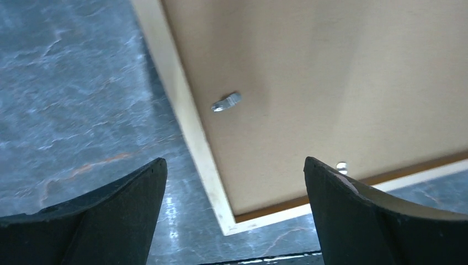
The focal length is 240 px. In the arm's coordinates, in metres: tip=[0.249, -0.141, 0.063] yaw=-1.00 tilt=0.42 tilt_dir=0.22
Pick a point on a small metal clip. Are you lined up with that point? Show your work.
Small metal clip: at (224, 104)
Where the gripper would land: (226, 129)
Gap right in the image ~ -0.001 m
Gap up in the image ~ 0.022 m
Image right, in the arm's axes = (cos(yaw), sin(yaw)) = (cos(-1.00), sin(-1.00)) = (0.540, -0.841)
Image up, in the arm's axes = (-sin(yaw), cos(yaw)) = (0.841, 0.540)
Move = gap right * image right + gap up * image up = -0.001 * (0.540, -0.841) + 0.022 * (0.841, 0.540) = (0.018, 0.013) m
Goal = tip + move = (0.249, -0.141) + (0.018, 0.013) = (0.267, -0.128) m
Distance to move = sqrt(0.018**2 + 0.013**2) = 0.022 m
Lined up (within 0.02 m)? 0.022 >= 0.02, so no
